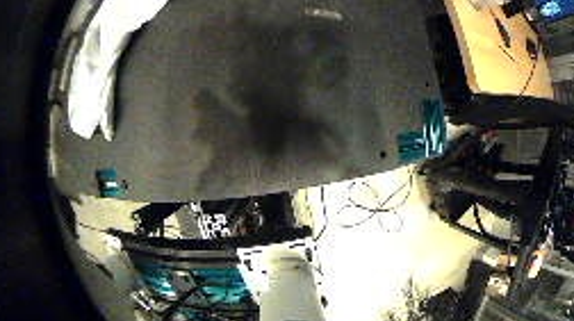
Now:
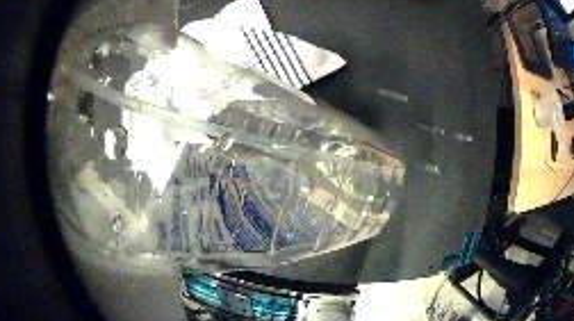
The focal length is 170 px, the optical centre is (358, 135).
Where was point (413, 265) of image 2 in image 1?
[352, 148]
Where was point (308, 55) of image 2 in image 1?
out of view
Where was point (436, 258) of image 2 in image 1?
[387, 136]
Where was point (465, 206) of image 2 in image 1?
[403, 59]
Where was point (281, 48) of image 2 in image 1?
out of view
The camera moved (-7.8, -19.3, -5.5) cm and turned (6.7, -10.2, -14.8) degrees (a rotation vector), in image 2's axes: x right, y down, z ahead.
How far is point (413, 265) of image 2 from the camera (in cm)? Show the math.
Match in image 1: (352, 148)
Lens distortion: too large to triangulate
Depth ≈ 25.2 cm
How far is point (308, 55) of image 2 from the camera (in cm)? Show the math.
Match in image 1: out of view, so can't triangulate
Depth ≈ 21.7 cm
